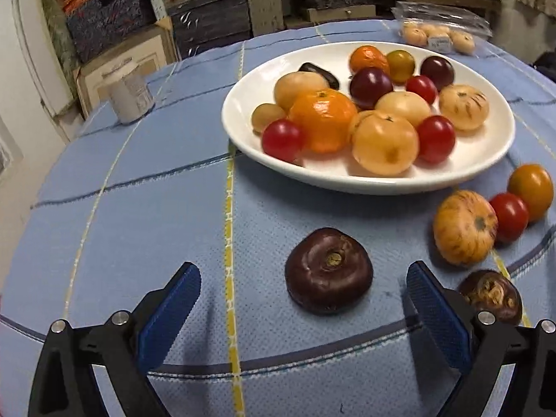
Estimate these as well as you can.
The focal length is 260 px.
Looking at the white plate and the tomato at column 510, row 209, what sits nearer the lens is the tomato.
The dark fruit at column 329, row 267 is approximately 4 cm in width.
The Euclidean distance from the orange at column 324, row 113 to the dark fruit at column 329, row 267 measures 10 cm.
